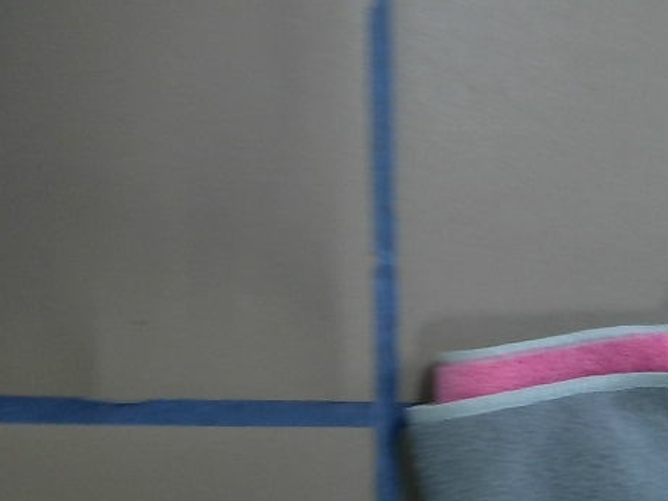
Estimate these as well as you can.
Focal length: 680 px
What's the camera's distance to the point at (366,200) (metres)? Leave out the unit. 0.268
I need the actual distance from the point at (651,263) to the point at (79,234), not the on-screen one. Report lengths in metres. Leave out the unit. 0.226
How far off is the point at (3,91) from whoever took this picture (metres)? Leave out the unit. 0.257
